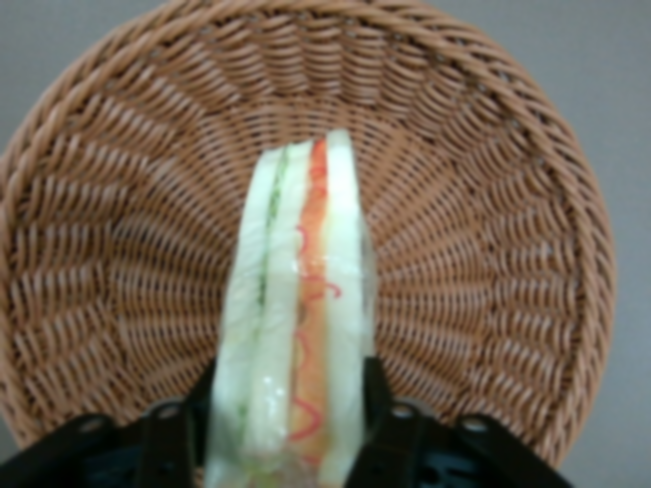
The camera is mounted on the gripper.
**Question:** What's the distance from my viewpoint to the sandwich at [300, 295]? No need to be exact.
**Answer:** about 144 mm

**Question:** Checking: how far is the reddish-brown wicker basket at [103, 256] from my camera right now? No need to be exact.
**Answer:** about 216 mm

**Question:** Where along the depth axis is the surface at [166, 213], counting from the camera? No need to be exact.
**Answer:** about 215 mm

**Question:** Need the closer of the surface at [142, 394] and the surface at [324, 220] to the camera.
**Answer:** the surface at [324, 220]

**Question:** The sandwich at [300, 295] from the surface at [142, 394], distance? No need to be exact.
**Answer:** about 145 mm

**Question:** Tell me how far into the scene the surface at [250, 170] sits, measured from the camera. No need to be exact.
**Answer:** about 213 mm

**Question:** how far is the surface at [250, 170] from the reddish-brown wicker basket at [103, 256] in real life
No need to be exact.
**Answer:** about 94 mm

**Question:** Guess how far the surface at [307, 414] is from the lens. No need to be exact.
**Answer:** about 129 mm

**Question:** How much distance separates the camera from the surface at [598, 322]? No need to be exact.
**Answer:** about 182 mm

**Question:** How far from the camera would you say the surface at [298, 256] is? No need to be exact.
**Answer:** about 152 mm

